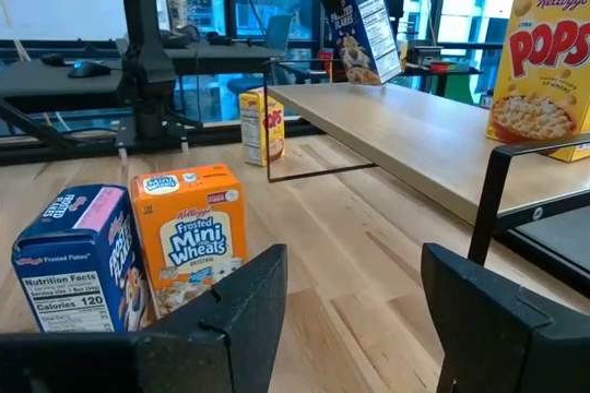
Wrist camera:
To drag the blue box at 77,255 toward the middle of the image, which side of it do you hold, left or right? Format: JSON
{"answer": "right"}
If I poke the yellow cereal box at 575,38 on its left side, will it slide toward the centre of the photo? Format: JSON
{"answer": "no"}
